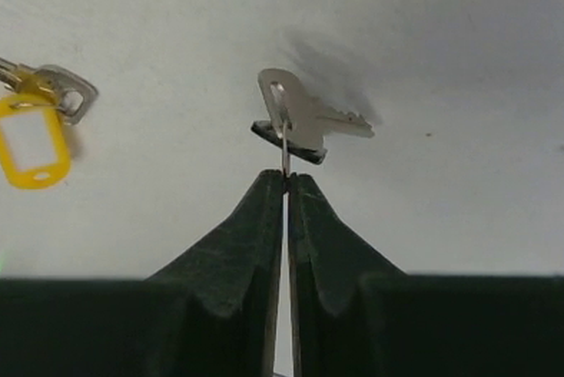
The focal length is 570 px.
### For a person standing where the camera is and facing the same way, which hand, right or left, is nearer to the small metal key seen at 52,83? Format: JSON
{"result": "left"}

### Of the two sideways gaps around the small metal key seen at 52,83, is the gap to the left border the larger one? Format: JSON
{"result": "no"}

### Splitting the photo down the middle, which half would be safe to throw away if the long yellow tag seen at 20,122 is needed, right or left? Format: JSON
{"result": "right"}

